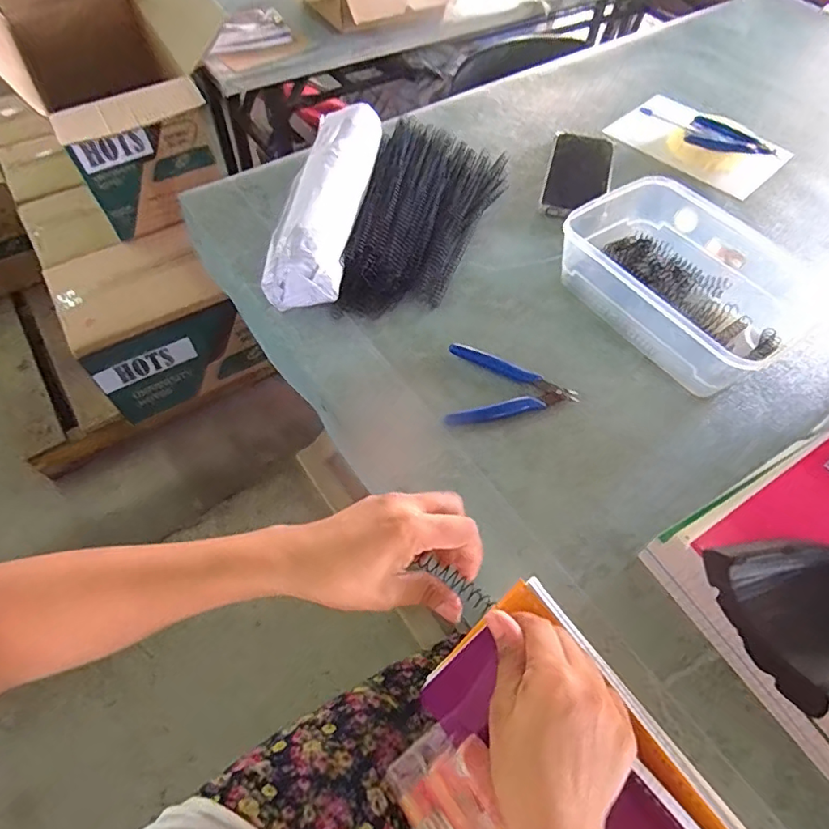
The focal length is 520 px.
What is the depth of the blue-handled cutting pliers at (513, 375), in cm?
48.4
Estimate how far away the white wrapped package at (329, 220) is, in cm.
58.1
